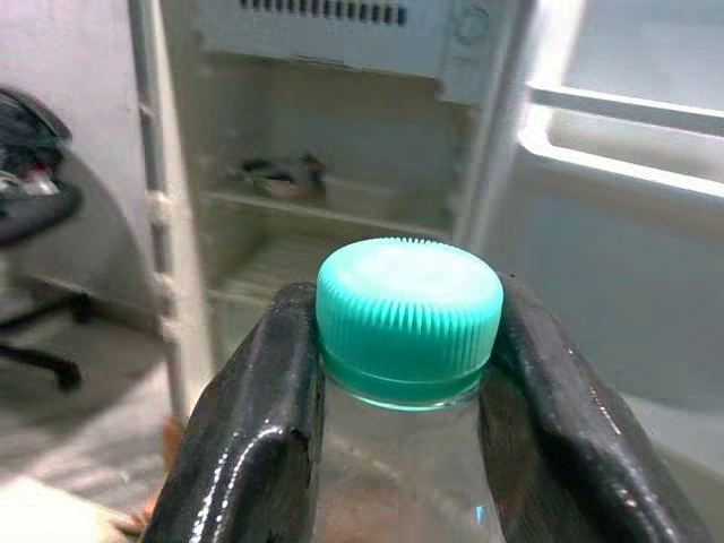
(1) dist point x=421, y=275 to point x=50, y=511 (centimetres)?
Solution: 113.4
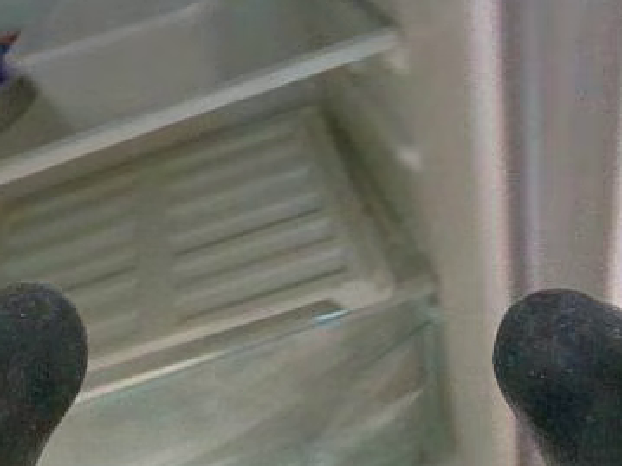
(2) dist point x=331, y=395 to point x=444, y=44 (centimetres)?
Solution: 30.3
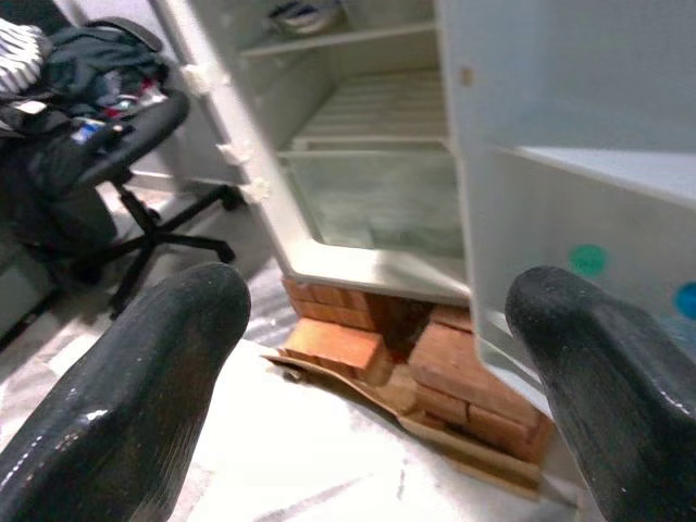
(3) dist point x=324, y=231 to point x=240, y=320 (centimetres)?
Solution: 81.8
